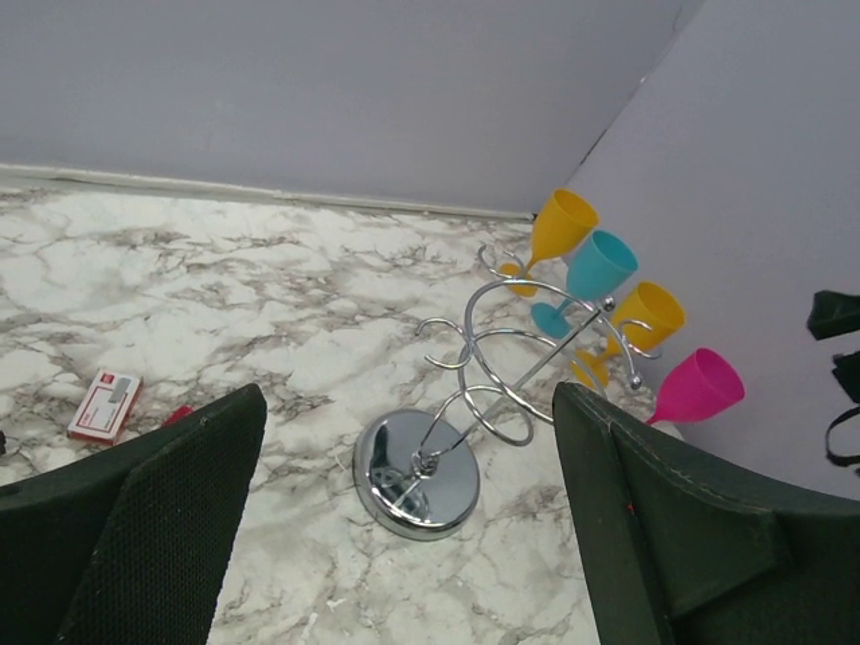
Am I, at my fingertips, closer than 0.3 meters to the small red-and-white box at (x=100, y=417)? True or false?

False

